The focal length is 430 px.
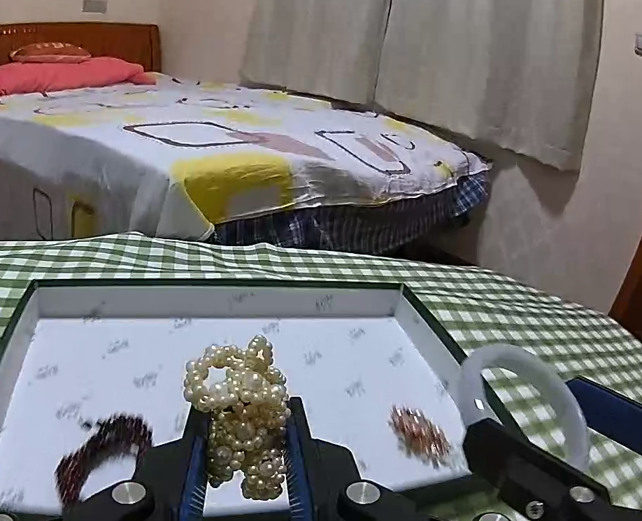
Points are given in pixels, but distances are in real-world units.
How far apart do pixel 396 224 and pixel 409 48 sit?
0.995m

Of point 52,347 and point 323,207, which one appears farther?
point 323,207

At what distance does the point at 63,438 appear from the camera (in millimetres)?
206

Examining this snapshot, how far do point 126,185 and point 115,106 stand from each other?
2.209 feet

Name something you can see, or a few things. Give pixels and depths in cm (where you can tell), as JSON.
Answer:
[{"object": "dark beaded bracelet", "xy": [101, 455]}, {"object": "bangle", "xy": [520, 391]}, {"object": "bed", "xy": [191, 162], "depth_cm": 56.1}]

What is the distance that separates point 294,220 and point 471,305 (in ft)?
1.095

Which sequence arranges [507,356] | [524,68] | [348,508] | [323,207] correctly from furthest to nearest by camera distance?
[524,68] > [323,207] > [507,356] > [348,508]

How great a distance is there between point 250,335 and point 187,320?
54 millimetres

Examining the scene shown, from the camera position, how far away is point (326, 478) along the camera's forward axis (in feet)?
0.274

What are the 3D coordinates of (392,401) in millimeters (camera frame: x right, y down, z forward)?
(56, 103, 306)

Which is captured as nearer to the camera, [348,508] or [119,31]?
[348,508]

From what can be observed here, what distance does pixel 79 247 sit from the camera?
16.73 inches

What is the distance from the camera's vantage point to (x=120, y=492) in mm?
67

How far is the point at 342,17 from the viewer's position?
1737mm

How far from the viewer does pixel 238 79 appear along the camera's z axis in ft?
7.587

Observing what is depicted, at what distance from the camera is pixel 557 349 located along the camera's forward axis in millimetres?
440

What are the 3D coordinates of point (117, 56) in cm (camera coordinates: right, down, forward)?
(-123.0, -134.9, 232.5)

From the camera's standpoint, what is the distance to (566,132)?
1.377 m
